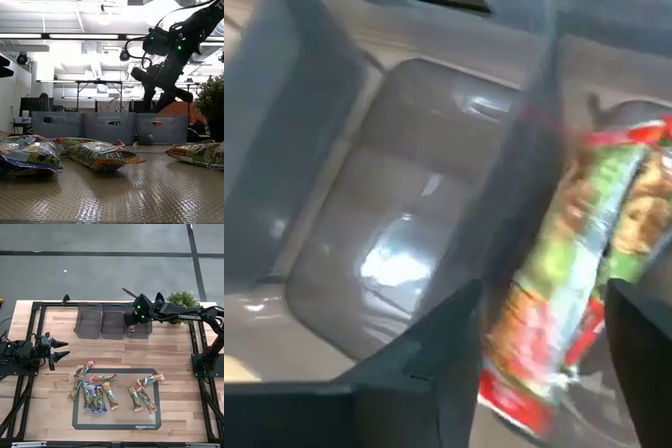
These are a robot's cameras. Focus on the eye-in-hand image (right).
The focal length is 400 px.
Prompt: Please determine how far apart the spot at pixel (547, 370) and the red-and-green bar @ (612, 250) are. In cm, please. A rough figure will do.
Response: 6 cm

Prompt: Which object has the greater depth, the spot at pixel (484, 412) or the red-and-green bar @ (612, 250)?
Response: The spot at pixel (484, 412)

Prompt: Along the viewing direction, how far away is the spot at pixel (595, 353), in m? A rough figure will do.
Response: 0.18 m

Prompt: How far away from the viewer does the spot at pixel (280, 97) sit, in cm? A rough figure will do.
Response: 22 cm

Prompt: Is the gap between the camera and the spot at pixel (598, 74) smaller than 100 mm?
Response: No

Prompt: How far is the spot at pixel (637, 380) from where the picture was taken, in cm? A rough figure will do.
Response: 8 cm

